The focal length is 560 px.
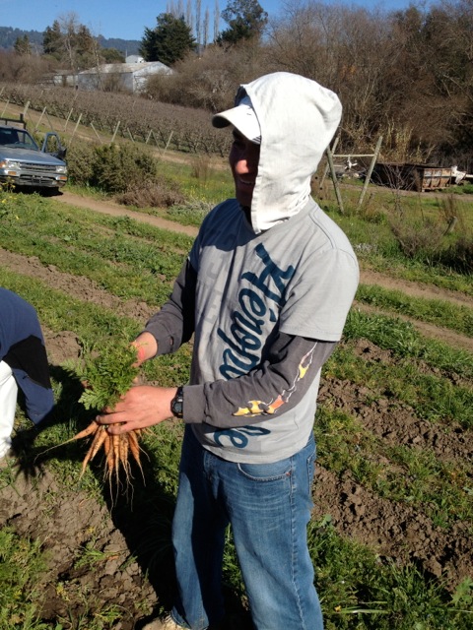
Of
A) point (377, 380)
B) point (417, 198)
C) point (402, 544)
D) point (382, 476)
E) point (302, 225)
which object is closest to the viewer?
point (302, 225)

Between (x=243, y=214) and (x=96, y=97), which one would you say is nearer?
(x=243, y=214)

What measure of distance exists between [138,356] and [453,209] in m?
12.4

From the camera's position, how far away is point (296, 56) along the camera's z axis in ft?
118

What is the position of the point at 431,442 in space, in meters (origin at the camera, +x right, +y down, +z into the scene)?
(1.46, 0.96, 4.22)

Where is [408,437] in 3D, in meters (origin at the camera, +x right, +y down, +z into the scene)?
(1.31, 0.93, 4.27)

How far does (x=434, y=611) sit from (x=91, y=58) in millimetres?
76634

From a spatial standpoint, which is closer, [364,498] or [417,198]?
[364,498]

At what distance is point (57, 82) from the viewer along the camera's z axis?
213ft

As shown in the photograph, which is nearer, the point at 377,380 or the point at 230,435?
the point at 230,435

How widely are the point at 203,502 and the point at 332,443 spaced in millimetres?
2121

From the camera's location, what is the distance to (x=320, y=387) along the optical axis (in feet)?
16.2

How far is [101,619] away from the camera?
260cm

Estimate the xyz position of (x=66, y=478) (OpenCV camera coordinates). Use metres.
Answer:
(-1.05, 1.01, 3.46)

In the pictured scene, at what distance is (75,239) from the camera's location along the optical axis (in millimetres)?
9477

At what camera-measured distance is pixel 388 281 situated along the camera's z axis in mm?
9234

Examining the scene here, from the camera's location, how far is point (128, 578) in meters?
2.84

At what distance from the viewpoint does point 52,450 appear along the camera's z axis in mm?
3639

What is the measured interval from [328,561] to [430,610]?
52cm

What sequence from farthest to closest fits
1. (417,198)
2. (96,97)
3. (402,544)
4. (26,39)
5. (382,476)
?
(26,39)
(96,97)
(417,198)
(382,476)
(402,544)

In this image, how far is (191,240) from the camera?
1041 centimetres

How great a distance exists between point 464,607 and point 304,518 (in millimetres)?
1375

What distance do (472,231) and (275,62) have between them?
99.4 feet
